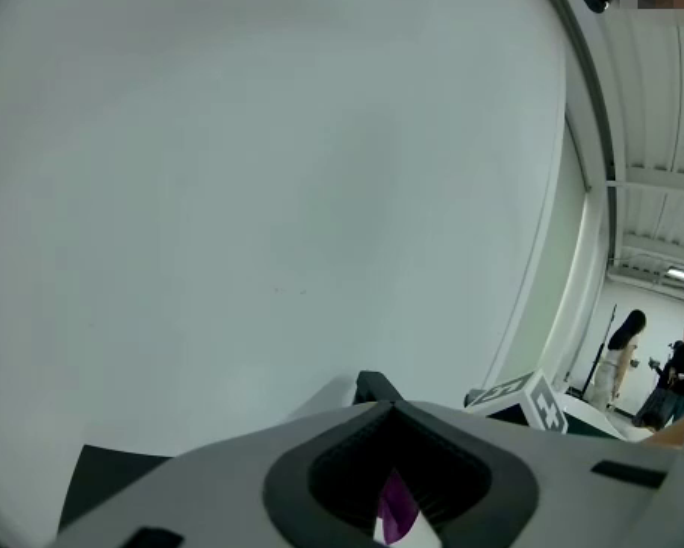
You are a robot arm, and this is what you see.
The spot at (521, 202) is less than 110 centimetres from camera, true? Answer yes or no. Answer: yes
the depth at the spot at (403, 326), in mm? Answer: 373
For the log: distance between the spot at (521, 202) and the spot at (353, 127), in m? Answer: 0.51
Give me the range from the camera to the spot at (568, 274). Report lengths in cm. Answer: 145
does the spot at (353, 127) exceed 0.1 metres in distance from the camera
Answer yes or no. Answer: yes
